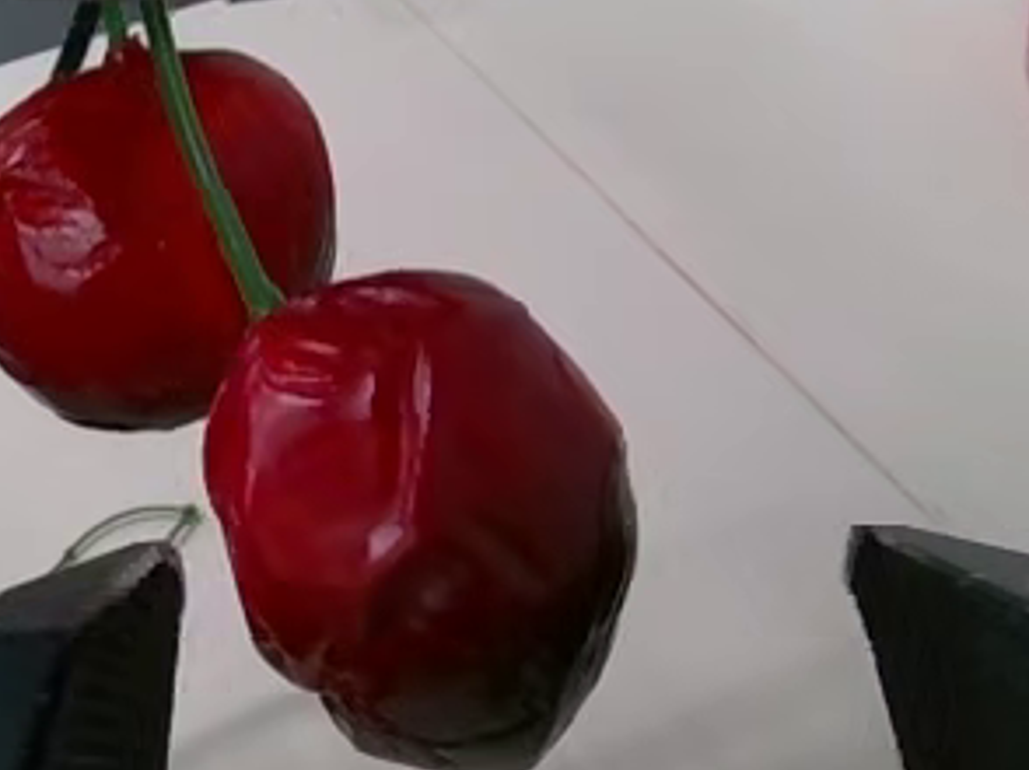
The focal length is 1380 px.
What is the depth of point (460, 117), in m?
0.58
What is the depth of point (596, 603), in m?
0.09
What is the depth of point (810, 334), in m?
0.44
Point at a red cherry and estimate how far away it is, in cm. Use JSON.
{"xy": [418, 484], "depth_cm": 8.2}
